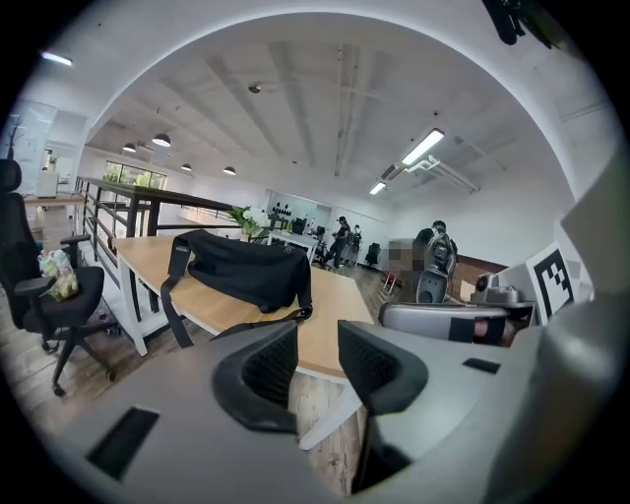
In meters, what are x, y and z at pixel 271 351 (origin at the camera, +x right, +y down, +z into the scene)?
(-0.026, 0.059, 0.074)

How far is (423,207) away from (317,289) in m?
4.47

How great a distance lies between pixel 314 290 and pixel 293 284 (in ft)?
0.80

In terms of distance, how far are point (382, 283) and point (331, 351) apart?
435.6 centimetres

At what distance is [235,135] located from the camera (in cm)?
383.4

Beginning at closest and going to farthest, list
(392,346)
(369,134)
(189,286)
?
(392,346) < (189,286) < (369,134)

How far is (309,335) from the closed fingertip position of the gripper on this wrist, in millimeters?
300

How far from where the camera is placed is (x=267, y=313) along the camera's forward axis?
1.262ft

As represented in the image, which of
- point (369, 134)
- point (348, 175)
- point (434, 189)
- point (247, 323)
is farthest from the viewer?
point (348, 175)

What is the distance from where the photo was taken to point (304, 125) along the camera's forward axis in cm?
319.1

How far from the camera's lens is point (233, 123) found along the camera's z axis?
329.0 cm

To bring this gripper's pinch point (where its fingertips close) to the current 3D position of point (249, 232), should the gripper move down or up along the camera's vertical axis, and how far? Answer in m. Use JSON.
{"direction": "up", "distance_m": 0.145}

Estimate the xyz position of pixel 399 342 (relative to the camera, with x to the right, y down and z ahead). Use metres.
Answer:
(0.045, 0.050, 0.066)

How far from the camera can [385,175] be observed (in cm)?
328.1

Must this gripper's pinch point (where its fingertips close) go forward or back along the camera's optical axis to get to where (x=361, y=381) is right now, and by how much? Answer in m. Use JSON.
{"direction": "back", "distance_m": 0.035}

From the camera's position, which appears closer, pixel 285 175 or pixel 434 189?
pixel 434 189

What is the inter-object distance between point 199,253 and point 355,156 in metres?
4.69

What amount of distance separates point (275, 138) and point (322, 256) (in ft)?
13.42

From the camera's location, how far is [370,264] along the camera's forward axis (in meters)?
5.38

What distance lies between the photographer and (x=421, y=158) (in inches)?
84.86

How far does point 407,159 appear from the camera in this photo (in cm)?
233.6

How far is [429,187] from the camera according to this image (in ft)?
10.92

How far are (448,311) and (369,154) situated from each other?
455.2cm

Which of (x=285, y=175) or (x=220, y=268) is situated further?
(x=285, y=175)

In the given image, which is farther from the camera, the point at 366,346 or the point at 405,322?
the point at 405,322

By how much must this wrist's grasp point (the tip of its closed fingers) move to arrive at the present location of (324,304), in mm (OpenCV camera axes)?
(26, 157, 435)

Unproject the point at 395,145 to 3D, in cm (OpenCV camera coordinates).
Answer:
(181.4, -238.5, 273.2)
